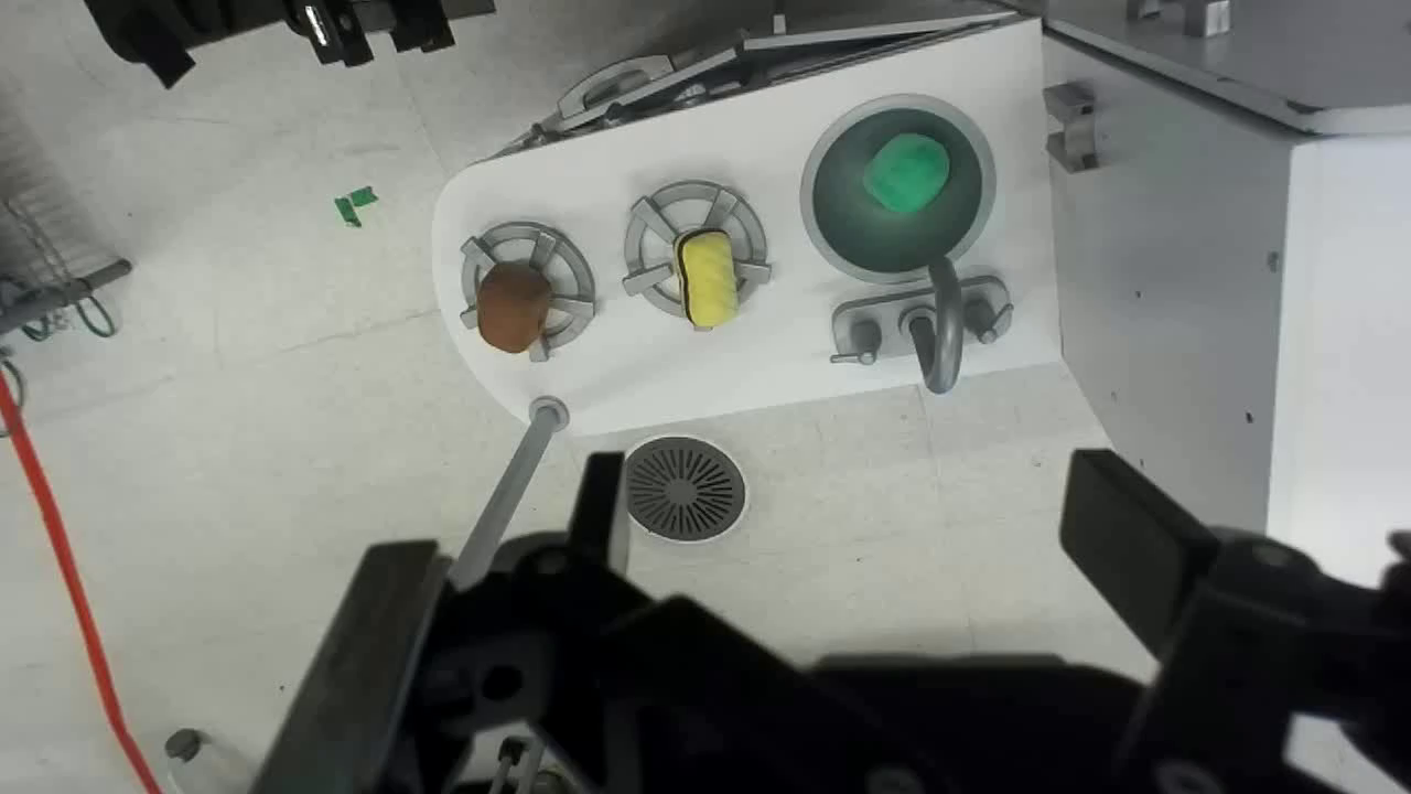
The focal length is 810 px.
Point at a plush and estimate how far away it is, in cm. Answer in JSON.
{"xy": [709, 278], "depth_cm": 67.9}
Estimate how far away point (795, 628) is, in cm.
161.5
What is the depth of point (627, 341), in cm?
80.6
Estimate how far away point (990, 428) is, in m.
1.342
